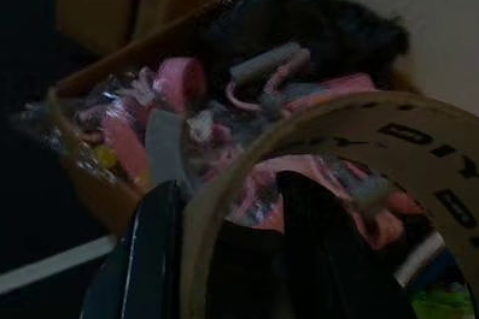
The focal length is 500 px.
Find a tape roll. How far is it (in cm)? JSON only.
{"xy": [182, 84], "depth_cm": 71.1}
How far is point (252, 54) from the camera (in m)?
0.734
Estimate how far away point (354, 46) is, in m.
0.710
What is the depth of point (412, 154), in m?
0.097
